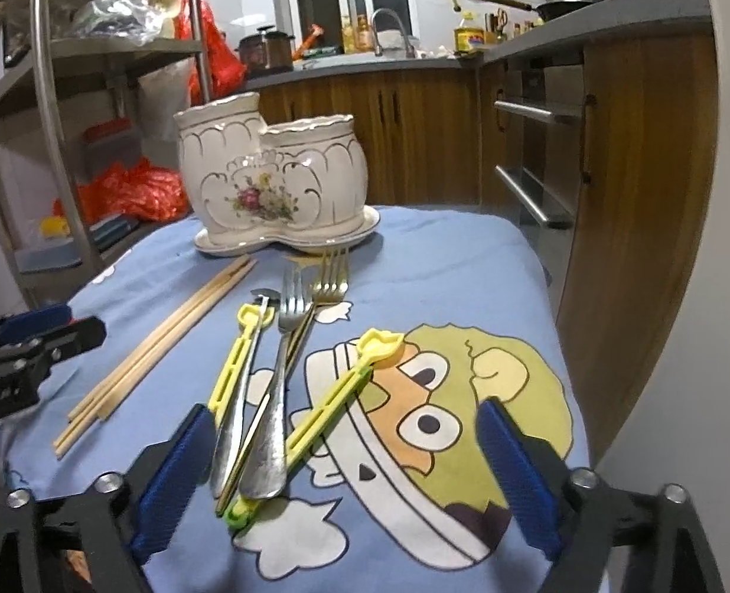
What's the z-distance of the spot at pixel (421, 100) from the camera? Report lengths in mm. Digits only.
1412

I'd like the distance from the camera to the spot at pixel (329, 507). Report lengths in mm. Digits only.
125

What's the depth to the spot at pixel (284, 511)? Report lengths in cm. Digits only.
12.3

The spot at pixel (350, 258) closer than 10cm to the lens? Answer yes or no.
No

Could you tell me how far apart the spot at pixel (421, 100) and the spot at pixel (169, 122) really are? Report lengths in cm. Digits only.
103.0

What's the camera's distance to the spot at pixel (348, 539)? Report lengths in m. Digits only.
0.113

